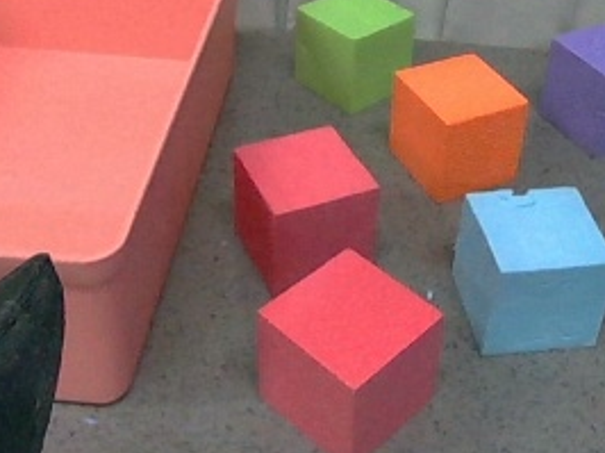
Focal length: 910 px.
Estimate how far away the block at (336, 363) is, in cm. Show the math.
Real size ~ 8.1 cm
Opposite edges: (284, 416), (410, 290)
Apparent size = sqrt((410 - 284)**2 + (416 - 290)**2) = 178 px
Depth = focal length * real size / apparent size = 910 * 8.1 / 178 = 41.4 cm
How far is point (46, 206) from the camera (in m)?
0.537
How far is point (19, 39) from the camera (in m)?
0.682
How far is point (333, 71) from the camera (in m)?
0.637
